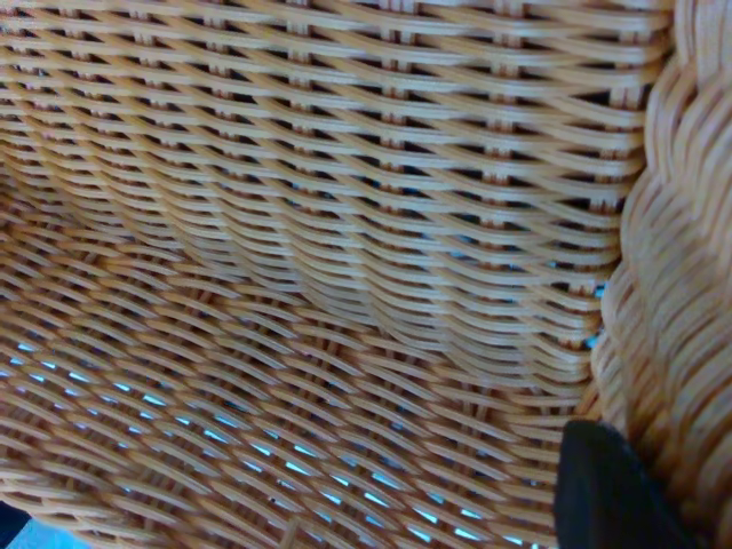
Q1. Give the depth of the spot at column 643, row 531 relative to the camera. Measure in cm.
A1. 8.9 cm.

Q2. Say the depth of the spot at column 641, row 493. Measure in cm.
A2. Its depth is about 9.6 cm.

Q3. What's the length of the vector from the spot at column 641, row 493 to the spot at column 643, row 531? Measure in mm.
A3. Somewhere around 8 mm.

